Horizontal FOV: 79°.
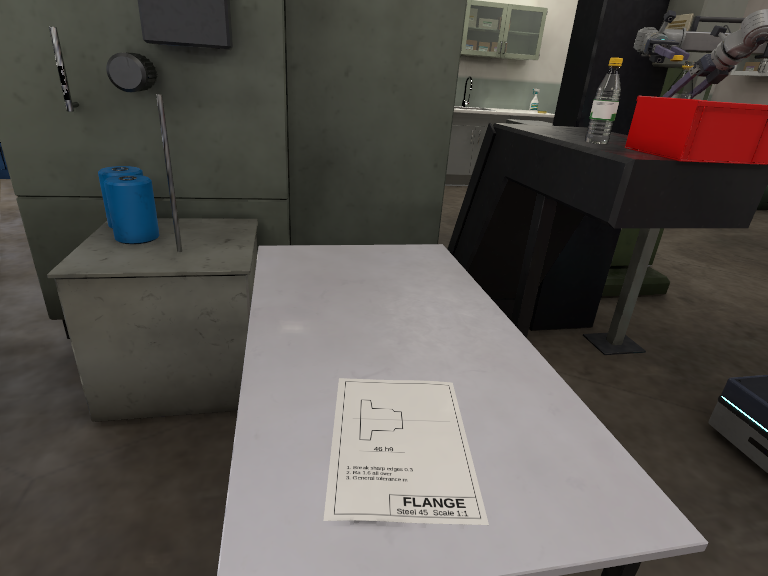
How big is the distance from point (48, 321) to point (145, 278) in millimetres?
1248

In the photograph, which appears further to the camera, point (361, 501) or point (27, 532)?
point (27, 532)

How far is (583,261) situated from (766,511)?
1.281 meters

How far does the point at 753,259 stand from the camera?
3985 mm

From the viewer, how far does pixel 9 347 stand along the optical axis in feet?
7.022

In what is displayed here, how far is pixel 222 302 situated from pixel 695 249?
4198 mm

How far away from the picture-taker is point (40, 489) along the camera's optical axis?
1464 mm

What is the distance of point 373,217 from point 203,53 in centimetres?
116.7

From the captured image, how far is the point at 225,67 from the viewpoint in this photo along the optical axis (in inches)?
72.76

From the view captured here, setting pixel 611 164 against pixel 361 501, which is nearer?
pixel 361 501

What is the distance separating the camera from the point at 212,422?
1.783m

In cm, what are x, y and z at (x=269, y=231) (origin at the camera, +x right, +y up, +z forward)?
(-53.5, 26.4, 216.7)

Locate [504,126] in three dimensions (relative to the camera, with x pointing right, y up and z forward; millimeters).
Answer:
(431, 578, 1658)

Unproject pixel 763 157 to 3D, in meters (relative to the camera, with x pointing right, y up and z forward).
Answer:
(0.897, 0.308, 1.095)

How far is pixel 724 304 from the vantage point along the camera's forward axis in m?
3.091

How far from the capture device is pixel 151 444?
166.3 cm

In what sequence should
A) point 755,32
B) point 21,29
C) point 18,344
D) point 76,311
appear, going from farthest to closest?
1. point 18,344
2. point 21,29
3. point 76,311
4. point 755,32

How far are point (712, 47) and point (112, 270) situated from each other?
205.2 cm

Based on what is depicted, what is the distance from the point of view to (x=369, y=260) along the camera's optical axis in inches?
54.44

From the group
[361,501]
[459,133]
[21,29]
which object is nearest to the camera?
[361,501]

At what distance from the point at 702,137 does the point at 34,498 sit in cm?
209.1

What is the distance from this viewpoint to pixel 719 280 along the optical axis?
11.431 ft

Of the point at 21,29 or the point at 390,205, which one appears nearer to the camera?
the point at 21,29
